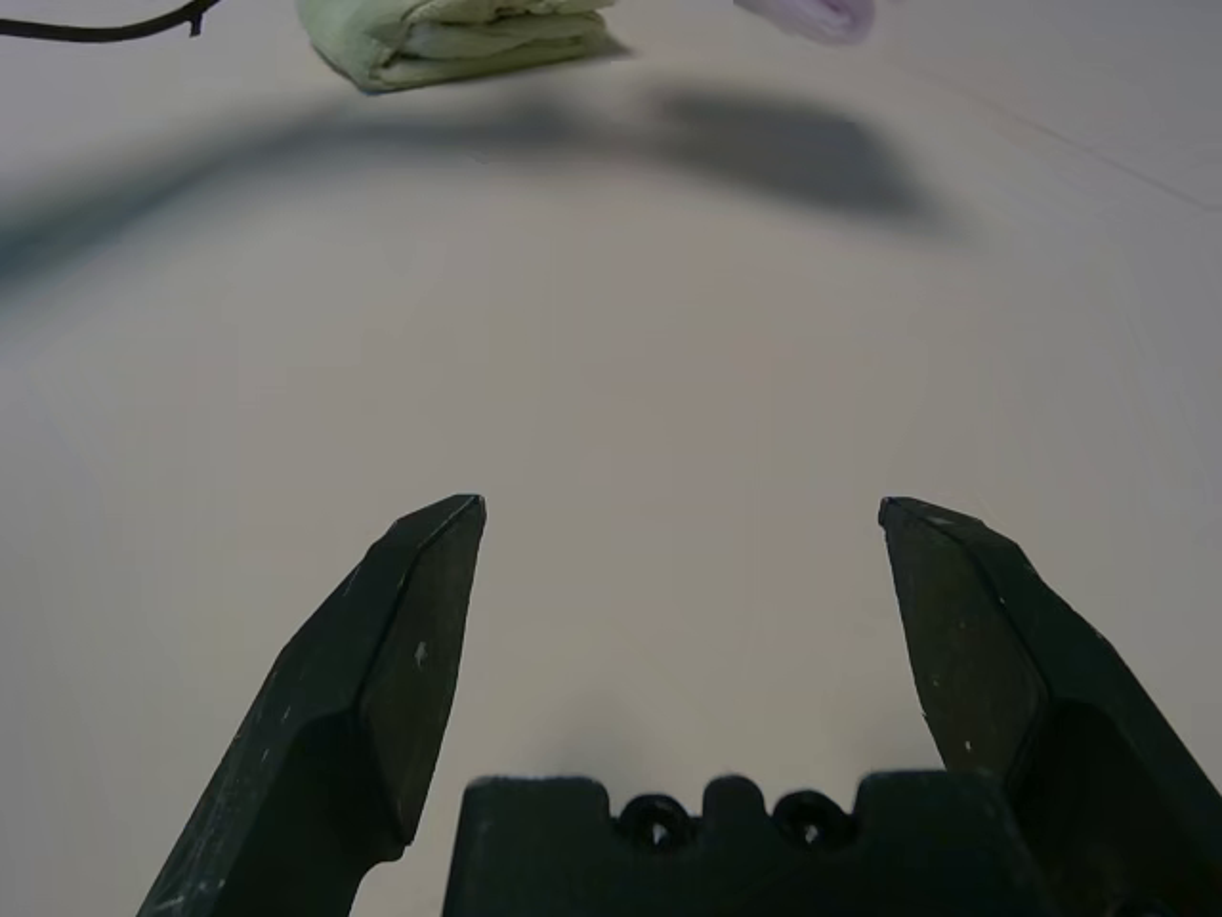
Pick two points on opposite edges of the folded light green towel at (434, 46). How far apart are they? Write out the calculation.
Real size ≈ 18.5 cm
Endpoints: (314, 46), (602, 46)
Size in the image = 602 - 314 = 288 px
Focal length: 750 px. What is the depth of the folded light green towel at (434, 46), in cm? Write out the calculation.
Distance = focal length * real size / size in the image = 750 * 18.5 / 288 = 48.2 cm
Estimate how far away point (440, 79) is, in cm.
45.1
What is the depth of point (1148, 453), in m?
0.264
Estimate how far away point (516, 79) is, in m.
0.454
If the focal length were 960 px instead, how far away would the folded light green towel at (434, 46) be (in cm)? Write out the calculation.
Distance = focal length * real size / size in the image = 960 * 18.5 / 288 = 61.7 cm
